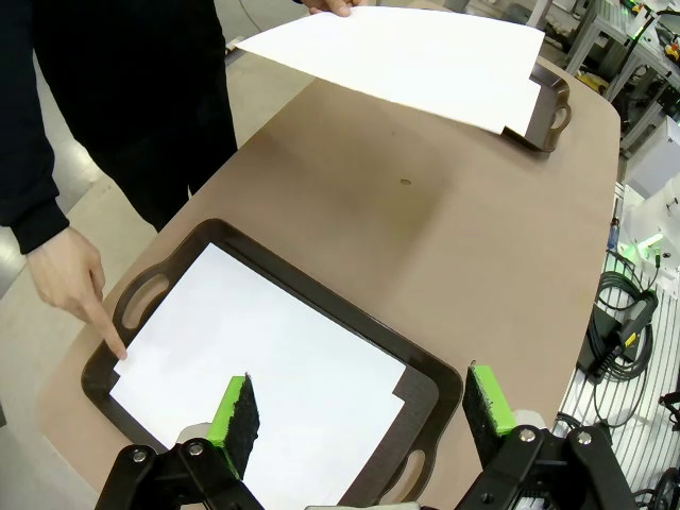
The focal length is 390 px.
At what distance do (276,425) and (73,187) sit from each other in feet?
5.485

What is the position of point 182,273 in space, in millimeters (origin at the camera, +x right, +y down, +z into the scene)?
(-201, 19, 470)

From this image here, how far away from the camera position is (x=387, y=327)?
443 mm

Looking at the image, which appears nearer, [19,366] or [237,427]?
[237,427]

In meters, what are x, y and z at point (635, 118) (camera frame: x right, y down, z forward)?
(1.893, -0.888, 1.787)

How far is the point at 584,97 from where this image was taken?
28.63 inches

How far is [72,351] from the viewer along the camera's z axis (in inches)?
16.27

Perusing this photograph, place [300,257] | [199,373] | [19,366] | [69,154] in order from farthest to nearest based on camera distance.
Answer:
[69,154]
[19,366]
[300,257]
[199,373]

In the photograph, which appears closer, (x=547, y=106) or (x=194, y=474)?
(x=194, y=474)

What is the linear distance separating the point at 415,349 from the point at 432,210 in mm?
214

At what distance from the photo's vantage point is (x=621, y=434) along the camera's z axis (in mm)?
559

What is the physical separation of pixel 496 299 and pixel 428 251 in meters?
0.118

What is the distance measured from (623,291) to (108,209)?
1.827 meters

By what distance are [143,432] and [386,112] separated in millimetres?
605

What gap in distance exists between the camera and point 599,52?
1.849 meters

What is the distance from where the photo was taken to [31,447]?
1032 mm

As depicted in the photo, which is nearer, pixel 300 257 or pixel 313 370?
pixel 313 370

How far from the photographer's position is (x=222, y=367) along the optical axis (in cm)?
43.0

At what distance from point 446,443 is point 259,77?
1833mm

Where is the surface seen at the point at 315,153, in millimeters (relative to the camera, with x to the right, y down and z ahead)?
(-34, -161, 573)

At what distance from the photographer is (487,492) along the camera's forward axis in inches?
2.94

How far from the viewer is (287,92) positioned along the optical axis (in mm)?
1723

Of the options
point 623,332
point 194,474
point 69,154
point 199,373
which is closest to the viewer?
point 194,474
